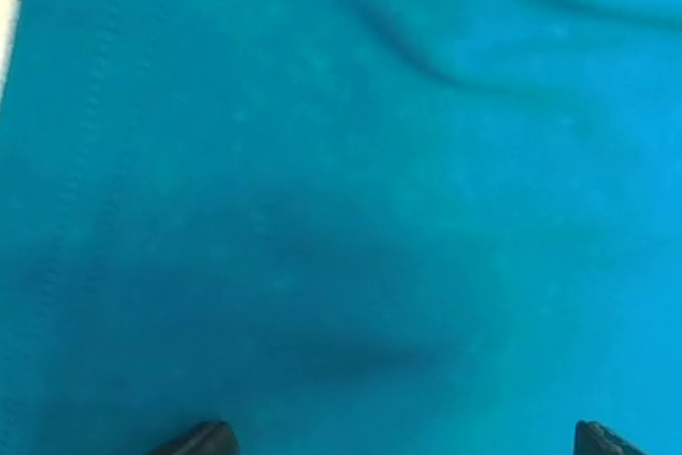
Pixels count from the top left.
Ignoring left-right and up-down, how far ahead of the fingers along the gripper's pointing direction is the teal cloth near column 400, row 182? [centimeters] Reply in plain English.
The approach depth from the fingertips to the teal cloth near column 400, row 182 is about 4.3 cm.
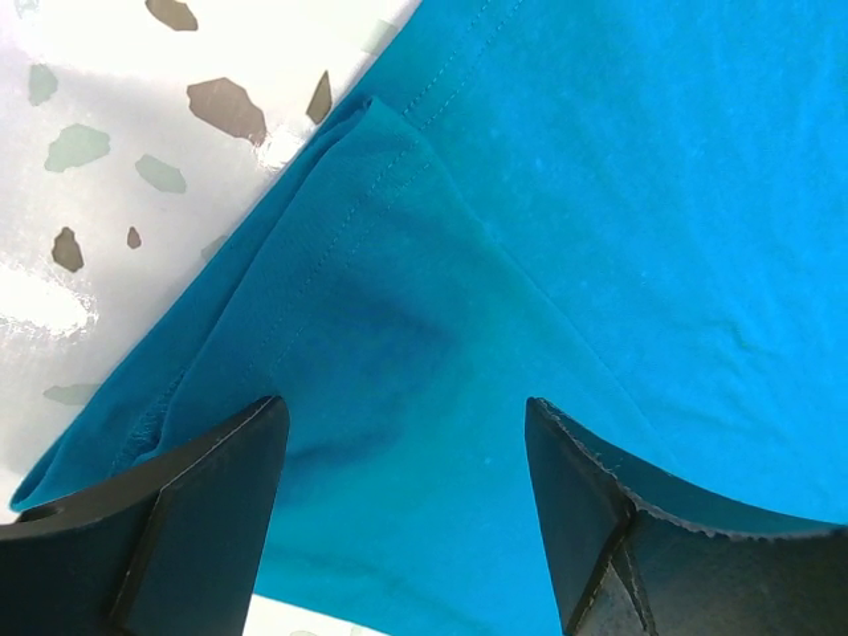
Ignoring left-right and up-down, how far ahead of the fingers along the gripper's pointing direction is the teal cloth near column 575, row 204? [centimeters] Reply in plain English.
The approach depth from the fingertips to the teal cloth near column 575, row 204 is about 6.4 cm.
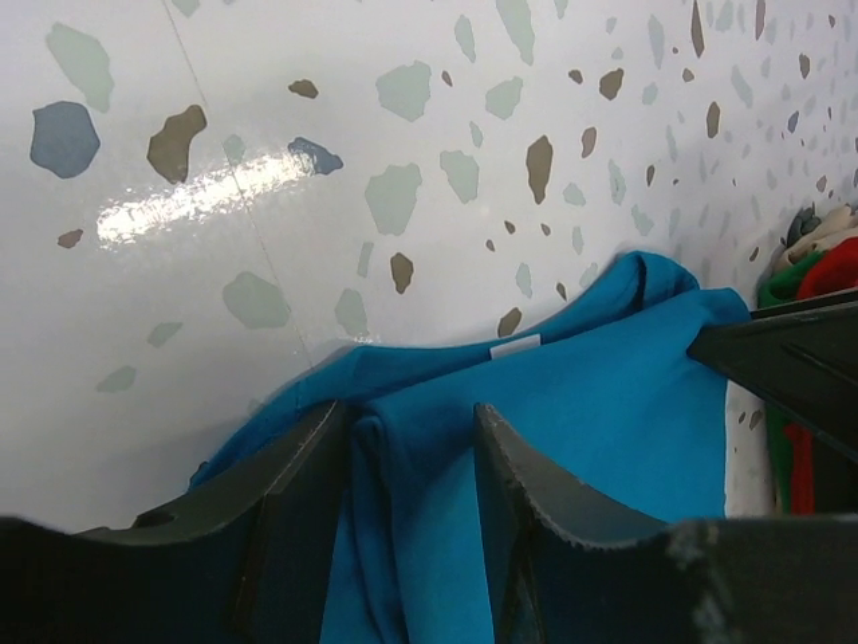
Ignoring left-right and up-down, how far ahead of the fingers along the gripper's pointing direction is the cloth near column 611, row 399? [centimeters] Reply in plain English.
The approach depth from the fingertips to the cloth near column 611, row 399 is about 3.0 cm.
